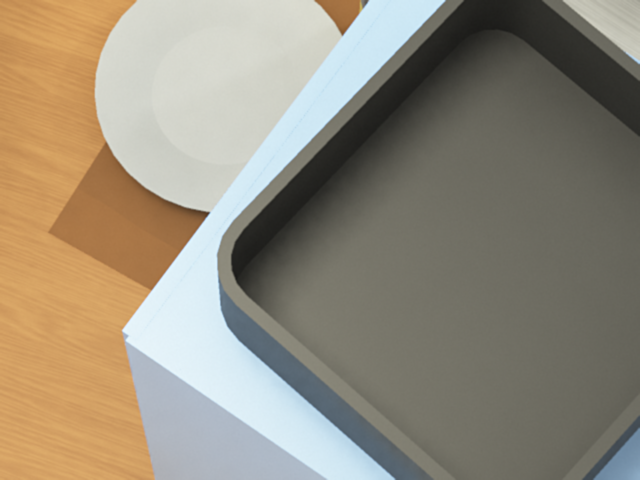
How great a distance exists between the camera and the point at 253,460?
163.3 centimetres

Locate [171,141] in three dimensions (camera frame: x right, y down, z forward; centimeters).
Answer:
(-11.8, -7.8, 211.6)

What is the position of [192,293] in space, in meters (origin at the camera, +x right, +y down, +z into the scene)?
(-0.075, 0.032, 1.573)

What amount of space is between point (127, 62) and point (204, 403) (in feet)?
1.98

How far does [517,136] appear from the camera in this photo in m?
1.60

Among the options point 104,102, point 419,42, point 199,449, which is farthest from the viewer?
point 104,102

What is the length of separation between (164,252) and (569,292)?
585 mm

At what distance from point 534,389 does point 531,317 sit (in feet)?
0.14

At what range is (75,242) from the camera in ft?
6.87

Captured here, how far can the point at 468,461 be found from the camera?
154.2 centimetres

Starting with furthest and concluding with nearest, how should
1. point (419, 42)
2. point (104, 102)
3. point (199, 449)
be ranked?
1. point (104, 102)
2. point (199, 449)
3. point (419, 42)

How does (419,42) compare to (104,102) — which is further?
(104,102)

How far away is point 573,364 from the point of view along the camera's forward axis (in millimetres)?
1560

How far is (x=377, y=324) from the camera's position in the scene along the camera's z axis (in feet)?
5.14

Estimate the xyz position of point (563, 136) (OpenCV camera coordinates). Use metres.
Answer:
(0.146, -0.062, 1.602)

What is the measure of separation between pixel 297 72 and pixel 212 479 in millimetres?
462

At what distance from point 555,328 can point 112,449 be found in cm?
57.4

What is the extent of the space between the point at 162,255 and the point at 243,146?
109mm

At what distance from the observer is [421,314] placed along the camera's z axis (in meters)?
1.57

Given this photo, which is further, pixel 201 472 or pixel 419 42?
pixel 201 472

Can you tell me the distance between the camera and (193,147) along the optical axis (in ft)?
6.94

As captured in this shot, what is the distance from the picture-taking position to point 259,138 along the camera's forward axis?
2.12 metres
